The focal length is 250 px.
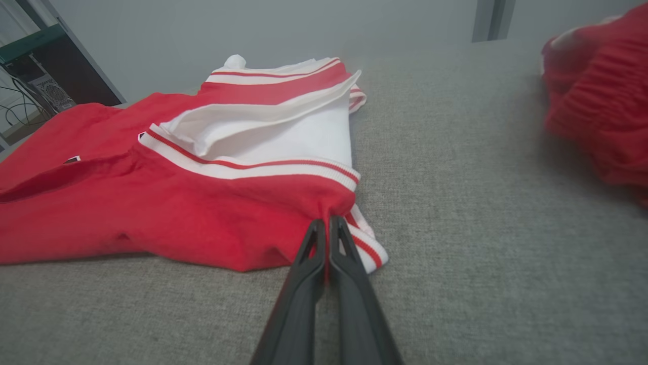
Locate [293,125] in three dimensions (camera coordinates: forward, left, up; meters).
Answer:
(0.164, 0.020, 0.050)

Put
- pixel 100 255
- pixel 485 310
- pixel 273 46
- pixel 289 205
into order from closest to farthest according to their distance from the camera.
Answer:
pixel 485 310, pixel 289 205, pixel 100 255, pixel 273 46

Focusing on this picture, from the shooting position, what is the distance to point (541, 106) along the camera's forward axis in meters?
0.15

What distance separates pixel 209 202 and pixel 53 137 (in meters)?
0.27

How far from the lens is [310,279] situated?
0.07 m

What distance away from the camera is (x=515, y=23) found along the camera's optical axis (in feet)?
1.53

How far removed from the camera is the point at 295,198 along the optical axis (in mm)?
121

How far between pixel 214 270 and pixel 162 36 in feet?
2.27

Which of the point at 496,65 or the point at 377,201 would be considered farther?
the point at 496,65

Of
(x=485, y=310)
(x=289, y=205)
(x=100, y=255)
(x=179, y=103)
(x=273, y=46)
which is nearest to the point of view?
(x=485, y=310)

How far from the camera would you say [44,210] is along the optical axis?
0.17 m

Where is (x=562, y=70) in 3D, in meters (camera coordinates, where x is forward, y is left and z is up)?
(0.136, -0.136, 0.075)

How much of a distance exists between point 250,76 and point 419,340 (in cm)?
25.6

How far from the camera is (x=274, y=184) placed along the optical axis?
0.12 m

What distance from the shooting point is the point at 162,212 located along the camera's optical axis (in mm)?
143

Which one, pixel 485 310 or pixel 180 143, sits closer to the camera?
pixel 485 310

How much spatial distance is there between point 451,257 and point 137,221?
166 mm

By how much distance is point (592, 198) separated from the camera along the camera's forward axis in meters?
0.11

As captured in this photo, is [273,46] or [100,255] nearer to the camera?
[100,255]

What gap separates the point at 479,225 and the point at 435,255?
2.5cm

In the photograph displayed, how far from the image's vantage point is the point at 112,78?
65.4 cm

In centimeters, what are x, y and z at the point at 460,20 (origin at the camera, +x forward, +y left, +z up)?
(48.3, -27.2, 35.9)

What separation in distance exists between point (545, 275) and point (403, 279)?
0.175 ft
